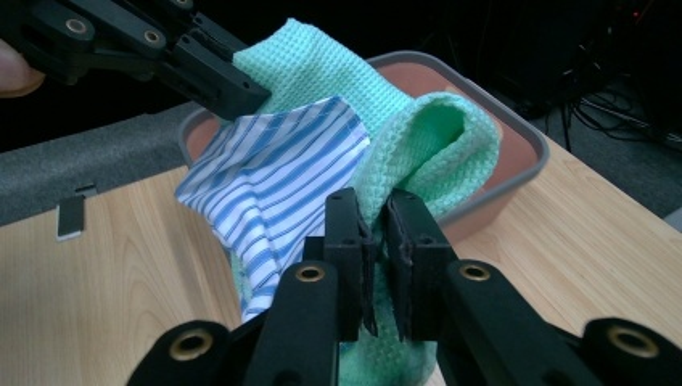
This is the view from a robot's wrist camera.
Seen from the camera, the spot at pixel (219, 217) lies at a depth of 15 cm.
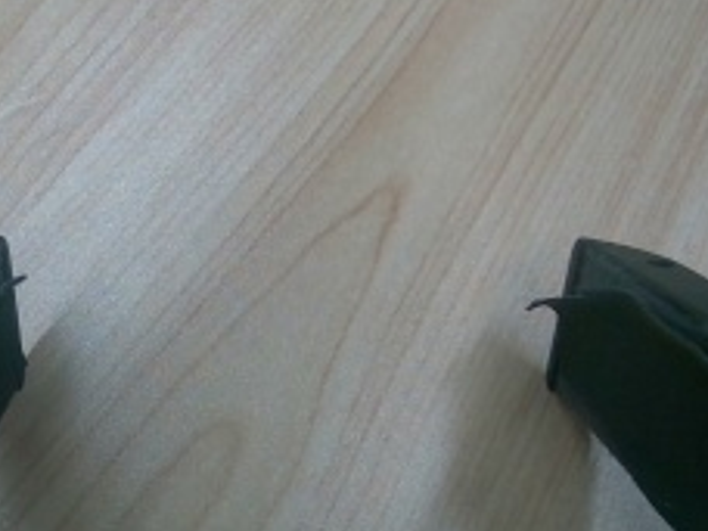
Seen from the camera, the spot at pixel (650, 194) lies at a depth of 13 cm.
